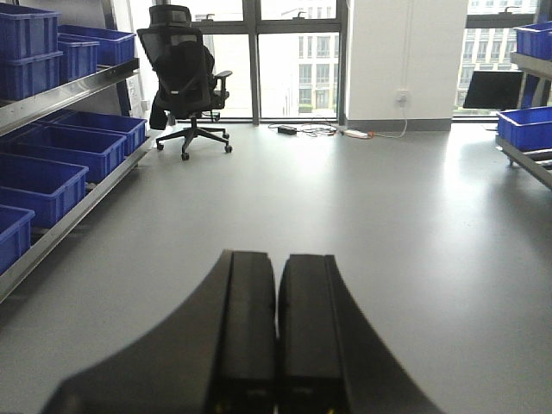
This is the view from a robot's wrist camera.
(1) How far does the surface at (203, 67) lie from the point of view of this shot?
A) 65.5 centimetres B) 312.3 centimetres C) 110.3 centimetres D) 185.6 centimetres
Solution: B) 312.3 centimetres
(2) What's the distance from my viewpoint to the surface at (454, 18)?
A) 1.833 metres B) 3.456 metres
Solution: B) 3.456 metres
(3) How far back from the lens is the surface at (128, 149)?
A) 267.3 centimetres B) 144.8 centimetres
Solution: A) 267.3 centimetres
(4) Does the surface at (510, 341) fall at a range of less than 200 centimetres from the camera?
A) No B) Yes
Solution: B) Yes
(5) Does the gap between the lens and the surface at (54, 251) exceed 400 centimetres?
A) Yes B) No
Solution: B) No
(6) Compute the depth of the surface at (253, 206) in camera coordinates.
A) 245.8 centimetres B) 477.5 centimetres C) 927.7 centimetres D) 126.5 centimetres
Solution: A) 245.8 centimetres
